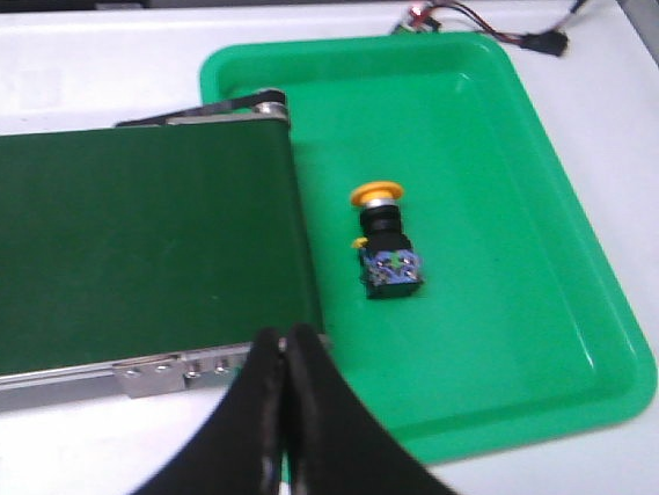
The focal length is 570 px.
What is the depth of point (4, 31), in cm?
47.4
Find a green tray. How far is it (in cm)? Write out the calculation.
Position in the image: (518, 346)
Endpoints: (336, 40), (536, 439)
Span in pixels = √((536 − 336)² + (439 − 40)²) = 446 px
Physical span ≈ 32.0 cm
Distance from the camera = focal length × physical span ÷ span in pixels = 570 × 32.0 ÷ 446 = 40.9 cm
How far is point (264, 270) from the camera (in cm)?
31.8
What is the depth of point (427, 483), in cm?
6.4
